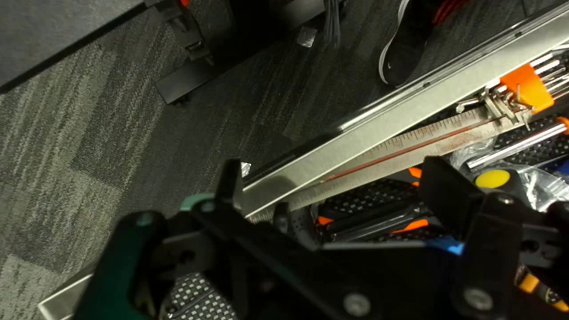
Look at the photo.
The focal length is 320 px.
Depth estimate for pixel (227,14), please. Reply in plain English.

The camera sees pixel (227,14) at a depth of 93.1 centimeters.

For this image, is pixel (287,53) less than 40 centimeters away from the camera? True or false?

False

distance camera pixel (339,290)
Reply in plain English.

The camera depth at pixel (339,290) is 7.1 centimeters.

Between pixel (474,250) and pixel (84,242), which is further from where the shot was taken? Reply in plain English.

Of pixel (84,242) and pixel (474,250), the more distant from the viewpoint is pixel (84,242).

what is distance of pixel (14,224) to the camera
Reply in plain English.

From where the picture was taken, pixel (14,224) is about 100.3 centimeters away.

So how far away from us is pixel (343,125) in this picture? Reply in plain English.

The image puts pixel (343,125) at a depth of 22.0 centimeters.

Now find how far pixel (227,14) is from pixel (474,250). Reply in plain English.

Pixel (474,250) and pixel (227,14) are 97.5 centimeters apart.

